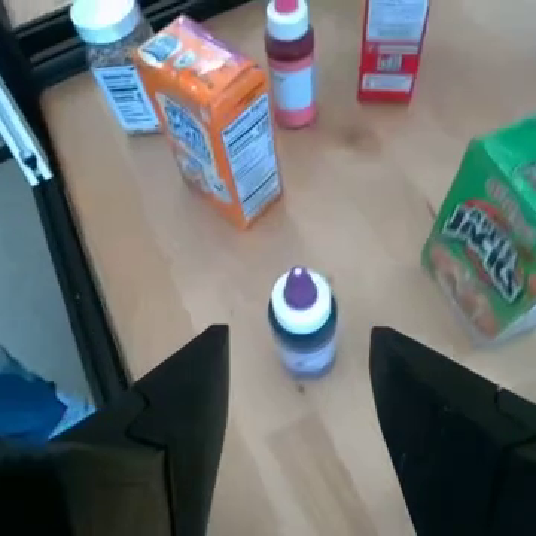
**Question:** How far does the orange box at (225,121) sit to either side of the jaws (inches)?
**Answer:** left: 1.2

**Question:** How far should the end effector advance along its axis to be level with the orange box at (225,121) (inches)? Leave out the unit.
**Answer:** 6.8

